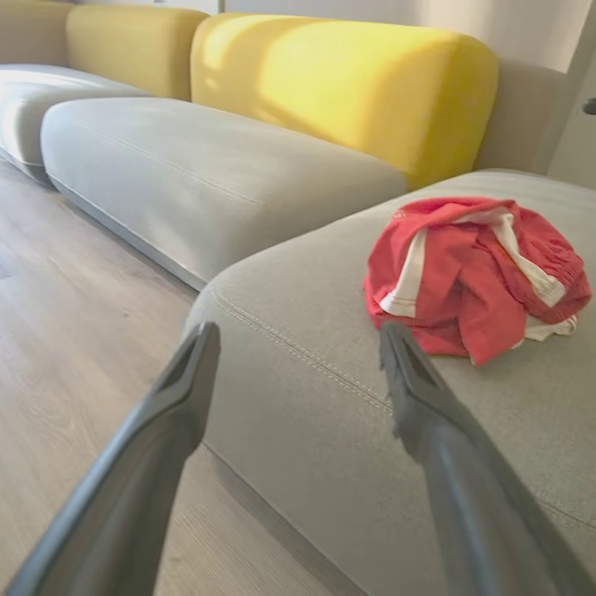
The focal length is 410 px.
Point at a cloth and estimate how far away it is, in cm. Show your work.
Location: (476, 270)
Edge pixels: (442, 353), (516, 203)
Apparent size = √((516 − 442)² + (353 − 203)²) = 167 px
Physical size ≈ 15.9 cm
Depth = focal length × physical size ÷ apparent size = 410 × 15.9 ÷ 167 = 39.0 cm
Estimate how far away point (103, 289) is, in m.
1.030
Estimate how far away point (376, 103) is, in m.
1.125
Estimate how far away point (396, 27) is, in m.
1.105
